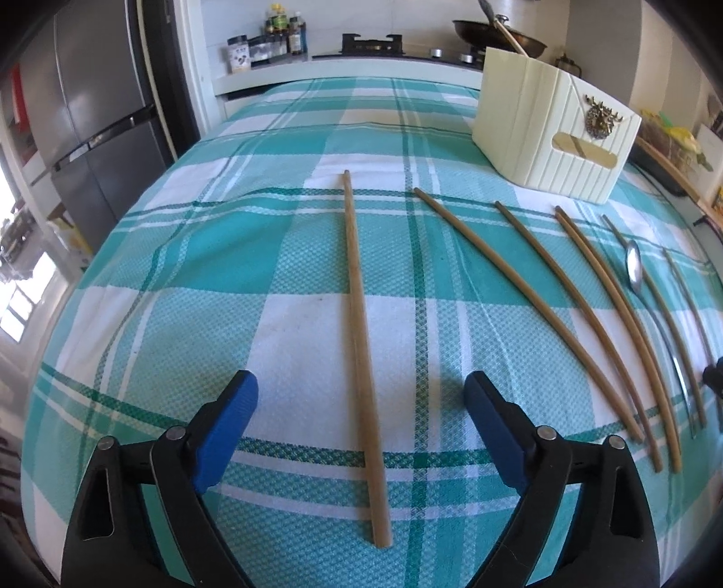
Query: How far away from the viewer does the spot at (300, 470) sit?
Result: 9.2 cm
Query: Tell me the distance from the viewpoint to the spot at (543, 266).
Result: 15.5 cm
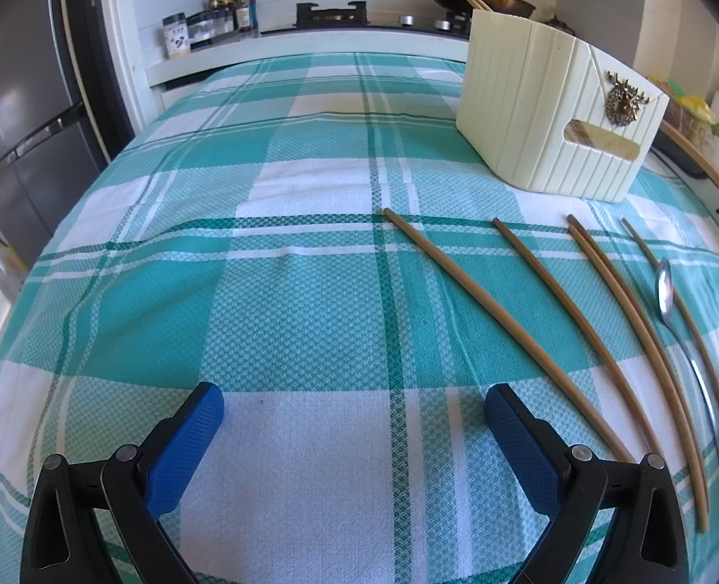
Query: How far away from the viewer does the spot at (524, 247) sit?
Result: 15.4 cm
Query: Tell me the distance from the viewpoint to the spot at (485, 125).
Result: 20.3 cm
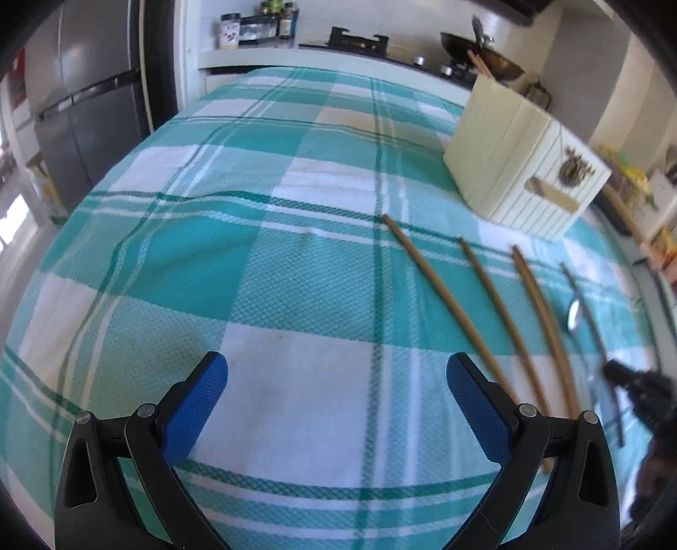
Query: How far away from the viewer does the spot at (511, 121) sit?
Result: 15.0 cm
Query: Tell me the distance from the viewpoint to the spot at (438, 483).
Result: 9.4 cm
